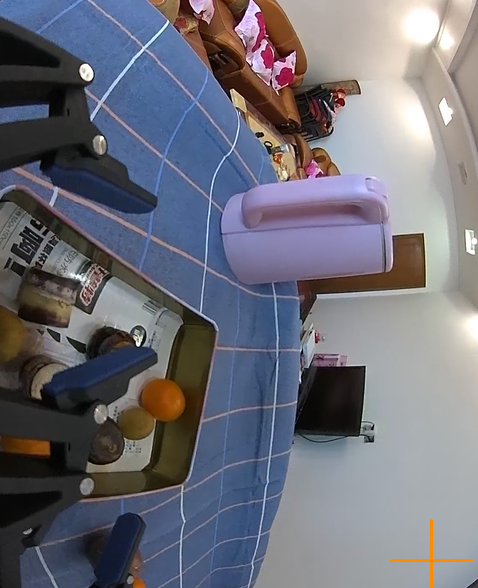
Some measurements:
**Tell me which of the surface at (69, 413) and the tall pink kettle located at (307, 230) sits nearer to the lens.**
It looks like the surface at (69, 413) is nearer.

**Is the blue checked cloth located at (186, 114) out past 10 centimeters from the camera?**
yep

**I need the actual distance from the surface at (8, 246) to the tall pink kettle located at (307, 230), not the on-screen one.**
~28.4 centimeters

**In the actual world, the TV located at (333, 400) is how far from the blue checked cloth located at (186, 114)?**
Around 186.4 centimeters.

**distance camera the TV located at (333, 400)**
166.9 centimeters.

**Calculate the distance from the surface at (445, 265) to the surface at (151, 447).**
The distance is about 470.4 centimeters.

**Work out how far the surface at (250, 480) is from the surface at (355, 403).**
approx 152.5 centimeters

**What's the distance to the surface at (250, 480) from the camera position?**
Depth: 34.2 centimeters.

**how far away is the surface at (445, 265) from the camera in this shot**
About 332.3 centimeters.

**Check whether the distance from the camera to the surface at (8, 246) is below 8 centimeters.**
nope

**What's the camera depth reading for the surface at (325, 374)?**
The camera is 199.8 centimeters from the surface at (325, 374).

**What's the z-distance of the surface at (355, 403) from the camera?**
Around 156.8 centimeters.

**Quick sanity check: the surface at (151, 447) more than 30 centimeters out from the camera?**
nope

